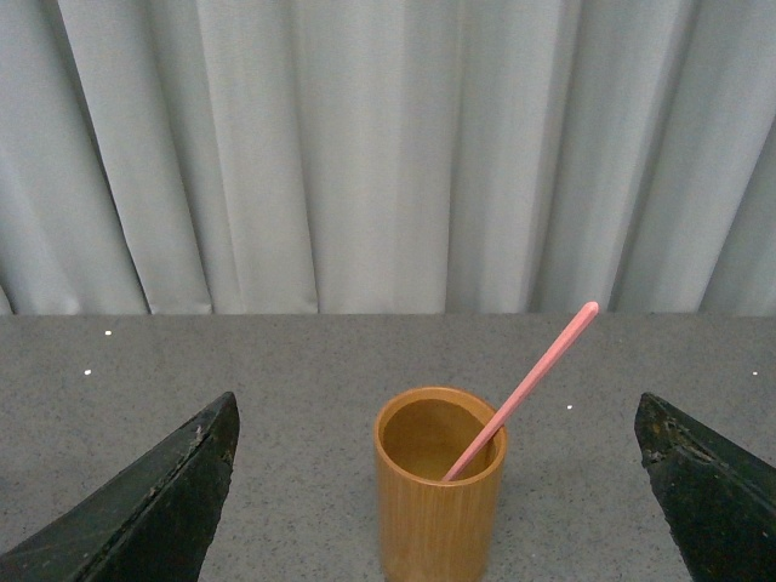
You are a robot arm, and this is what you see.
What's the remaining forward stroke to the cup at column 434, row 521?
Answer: Roughly 104 millimeters.
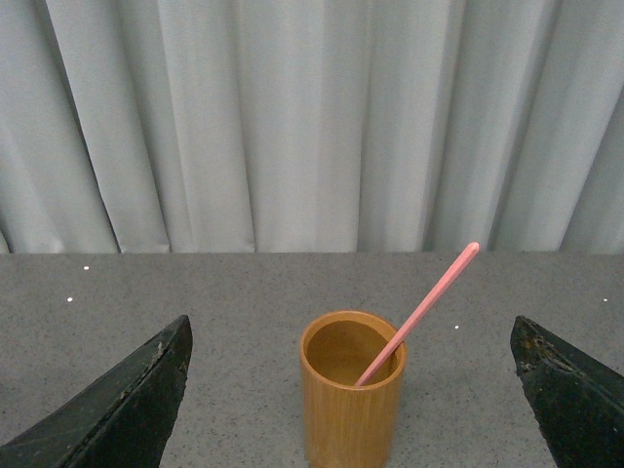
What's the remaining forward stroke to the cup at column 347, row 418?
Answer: Roughly 105 millimeters.
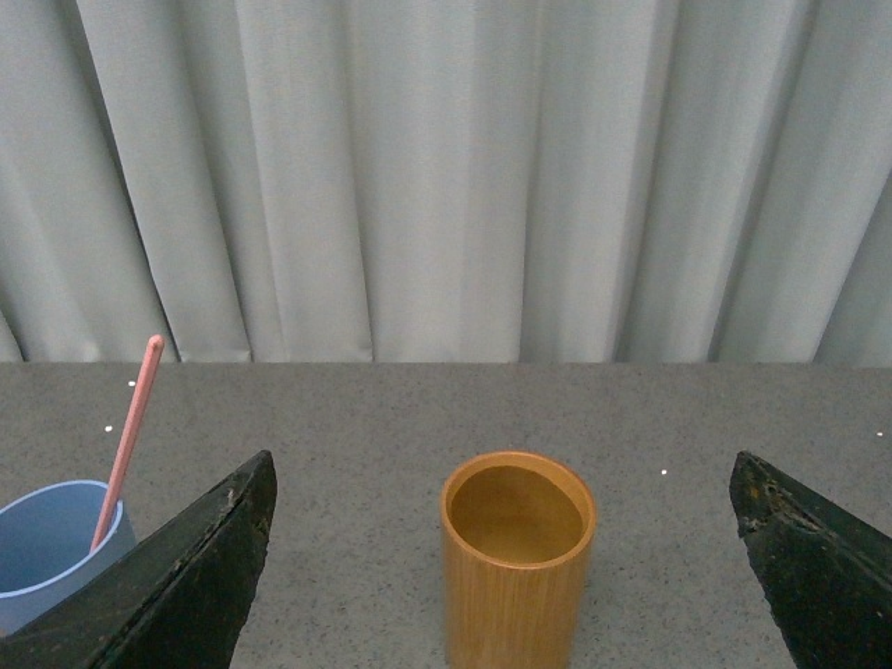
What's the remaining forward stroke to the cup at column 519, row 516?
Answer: Roughly 169 millimeters.
